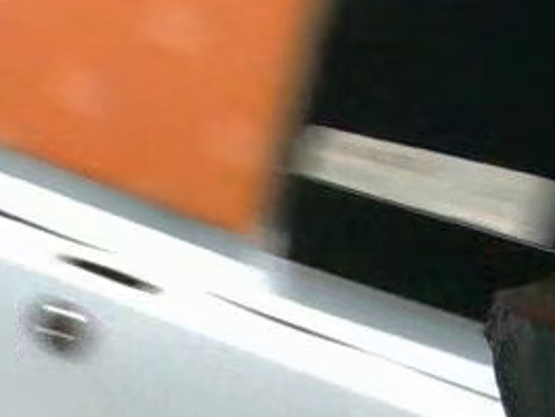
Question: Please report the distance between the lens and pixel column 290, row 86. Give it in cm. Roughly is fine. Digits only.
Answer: 29

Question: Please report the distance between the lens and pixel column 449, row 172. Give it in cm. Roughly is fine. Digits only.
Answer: 28

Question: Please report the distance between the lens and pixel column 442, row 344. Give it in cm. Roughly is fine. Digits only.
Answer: 31

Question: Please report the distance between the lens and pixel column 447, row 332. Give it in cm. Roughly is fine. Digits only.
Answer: 31

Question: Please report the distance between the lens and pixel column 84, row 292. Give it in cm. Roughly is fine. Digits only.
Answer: 33

